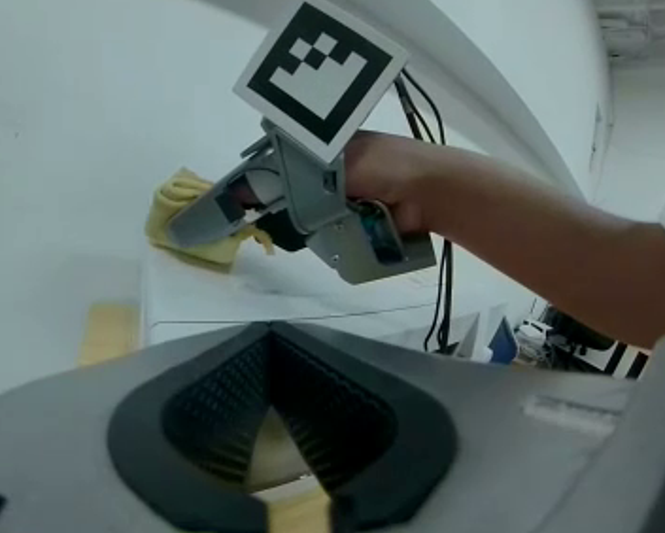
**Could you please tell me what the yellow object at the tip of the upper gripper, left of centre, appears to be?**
A yellow cloth

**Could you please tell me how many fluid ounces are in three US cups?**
24 fluid ounces

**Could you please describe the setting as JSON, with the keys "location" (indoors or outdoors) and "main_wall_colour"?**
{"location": "indoors", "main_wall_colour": "white"}

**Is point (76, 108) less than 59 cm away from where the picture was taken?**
Yes.

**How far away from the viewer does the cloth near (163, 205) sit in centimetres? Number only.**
17.4

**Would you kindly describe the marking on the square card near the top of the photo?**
It has a black-and-white, blocky pattern like a fiducial marker, with a thick black border.

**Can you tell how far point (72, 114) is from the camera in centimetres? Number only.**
28.9

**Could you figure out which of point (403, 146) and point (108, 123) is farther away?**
point (108, 123)

